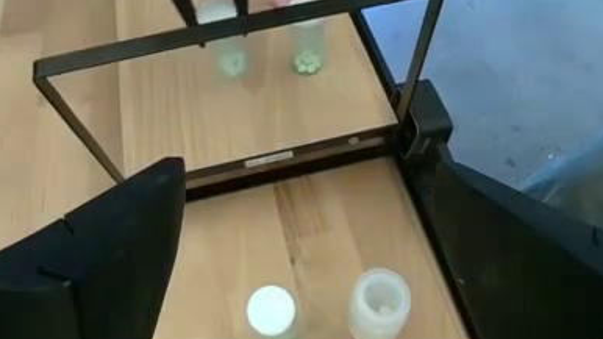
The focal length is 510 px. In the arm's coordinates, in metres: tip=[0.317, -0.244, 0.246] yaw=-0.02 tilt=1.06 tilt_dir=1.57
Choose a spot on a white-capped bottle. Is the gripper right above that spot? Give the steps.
White-capped bottle: pixel (272, 313)
Going straight down, the gripper lands: below the image
Error right in the image ≈ -0.015 m
Error up in the image ≈ 0.034 m
Image right, in the arm's axes = (cos(yaw), sin(yaw)) = (cos(-0.02), sin(-0.02)) = (1.000, -0.020)
Image up, in the arm's axes = (-sin(yaw), cos(yaw)) = (0.020, 1.000)
Move = error right * image right + error up * image up = -0.015 * (1.000, -0.020) + 0.034 * (0.020, 1.000) = (-0.014, 0.034) m
Goal = tip + move = (0.317, -0.244) + (-0.014, 0.034) = (0.303, -0.210) m
Length of the move = sqrt((-0.014)^2 + 0.034^2) = 0.037 m
Lined up (within 0.02 m)? 0.037 >= 0.02, so no
